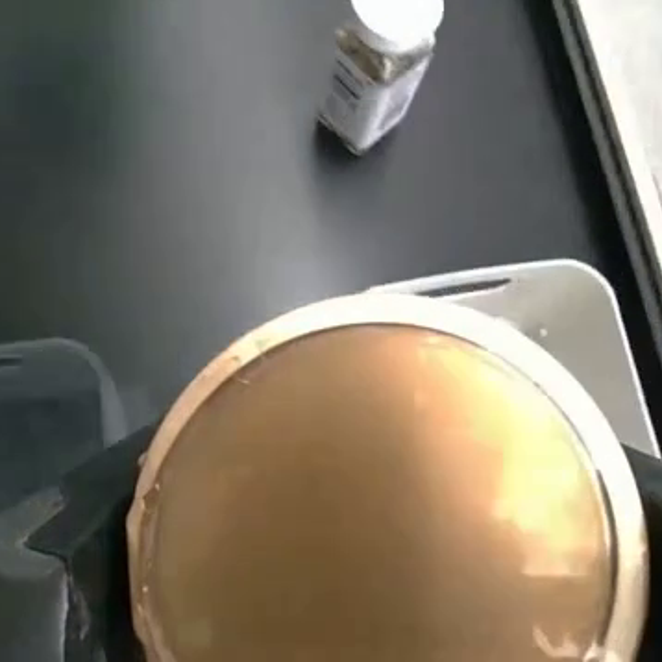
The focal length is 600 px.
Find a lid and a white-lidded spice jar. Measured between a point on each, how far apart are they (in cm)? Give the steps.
Lid: pixel (383, 516), depth ≈ 6.4 cm
White-lidded spice jar: pixel (389, 32), depth ≈ 28.4 cm
Offset in the image plane ≈ 16.6 cm
Depth offset = 28.4 − 6.4 = 22.0 cm
Total distance = √(offset in the image plane² + depth offset²) = √(16.6² + 22.0²) = 27.6 cm
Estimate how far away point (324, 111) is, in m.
0.374
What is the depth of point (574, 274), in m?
0.291
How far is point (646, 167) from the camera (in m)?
0.391
